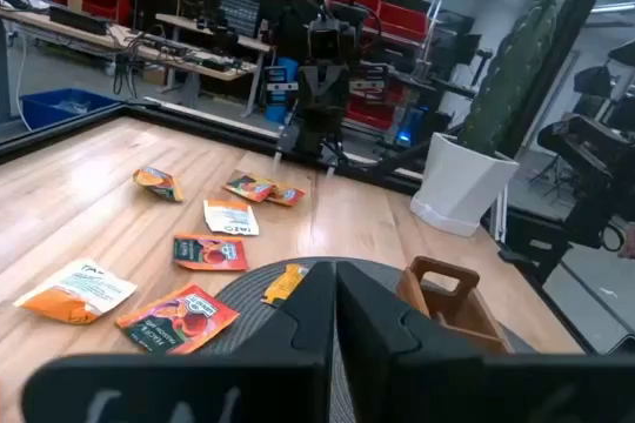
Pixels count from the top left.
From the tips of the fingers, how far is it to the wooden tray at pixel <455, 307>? From the end effector fingertips to the wooden tray at pixel <455, 307> it is 33.5 centimeters.
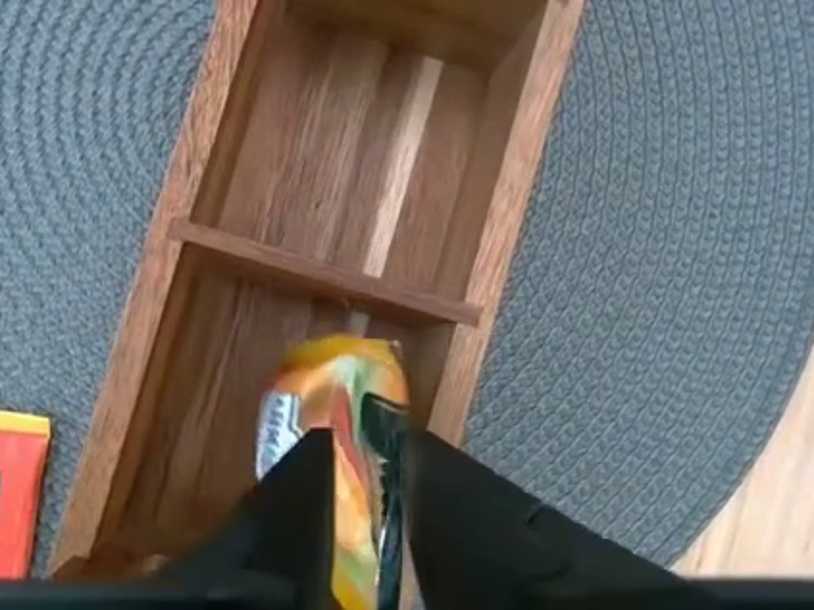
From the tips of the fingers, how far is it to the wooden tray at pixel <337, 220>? From the end effector fingertips to the wooden tray at pixel <337, 220> it is 9.0 centimeters.
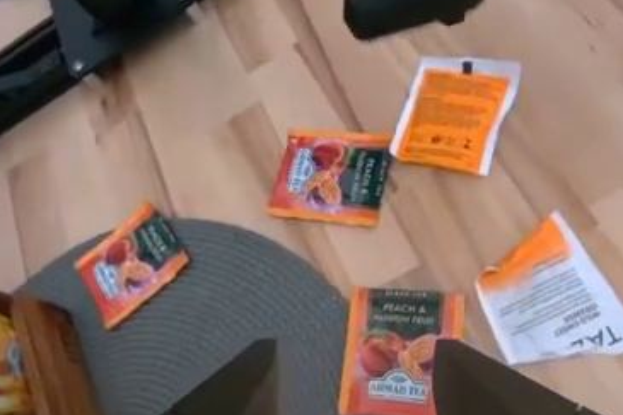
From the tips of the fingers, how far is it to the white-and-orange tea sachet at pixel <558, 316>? From the end effector fingertips to the white-and-orange tea sachet at pixel <558, 316> it is 22.0 centimeters.
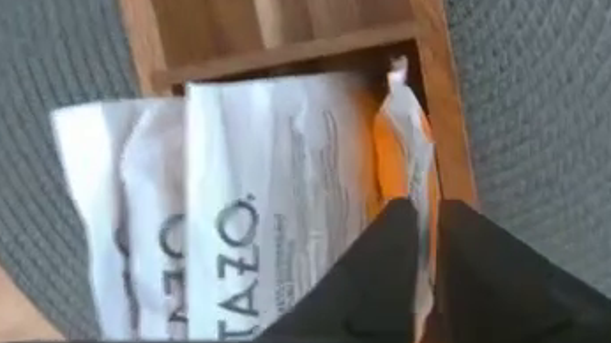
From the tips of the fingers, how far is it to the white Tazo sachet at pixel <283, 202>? From the end effector fingertips to the white Tazo sachet at pixel <283, 202> it is 3.6 centimeters.
